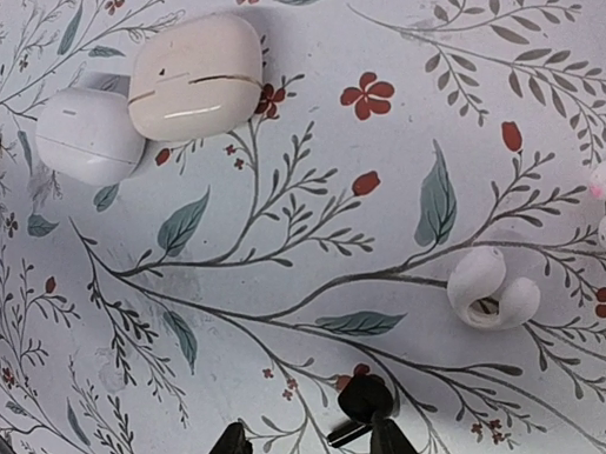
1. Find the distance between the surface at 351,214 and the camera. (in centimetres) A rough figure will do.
From the viewpoint of this photo, the surface at 351,214 is 13 centimetres away.
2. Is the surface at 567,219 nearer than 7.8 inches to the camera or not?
yes
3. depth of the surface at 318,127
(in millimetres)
The distance from the camera to the surface at 318,127 is 132 millimetres.
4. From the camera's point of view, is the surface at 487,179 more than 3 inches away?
yes
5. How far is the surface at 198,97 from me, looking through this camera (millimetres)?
From the lens, the surface at 198,97 is about 122 millimetres away.
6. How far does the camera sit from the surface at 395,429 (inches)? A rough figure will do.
From the viewpoint of this photo, the surface at 395,429 is 3 inches away.
